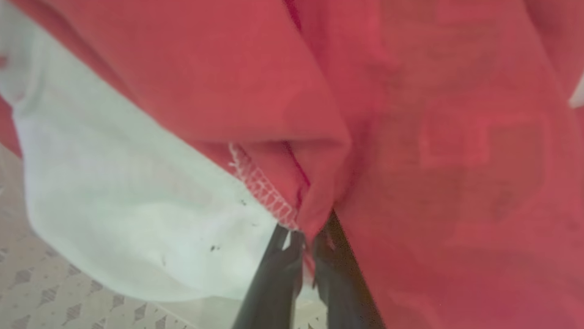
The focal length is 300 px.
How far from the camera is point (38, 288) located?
0.14 meters

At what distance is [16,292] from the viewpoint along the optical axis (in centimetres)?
13.1

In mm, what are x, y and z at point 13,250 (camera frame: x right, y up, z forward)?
(-120, -37, 133)

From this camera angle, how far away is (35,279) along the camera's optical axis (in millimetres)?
139

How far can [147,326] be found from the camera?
0.16 m

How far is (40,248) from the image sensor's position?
0.14 meters

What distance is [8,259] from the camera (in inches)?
5.16

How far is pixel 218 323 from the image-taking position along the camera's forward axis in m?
0.18

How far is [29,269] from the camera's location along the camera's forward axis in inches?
5.41

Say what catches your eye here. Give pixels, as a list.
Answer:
- white panel (112, 207)
- red clothing (448, 147)

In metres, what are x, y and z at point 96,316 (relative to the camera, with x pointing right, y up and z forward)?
(-0.098, -0.076, 0.153)
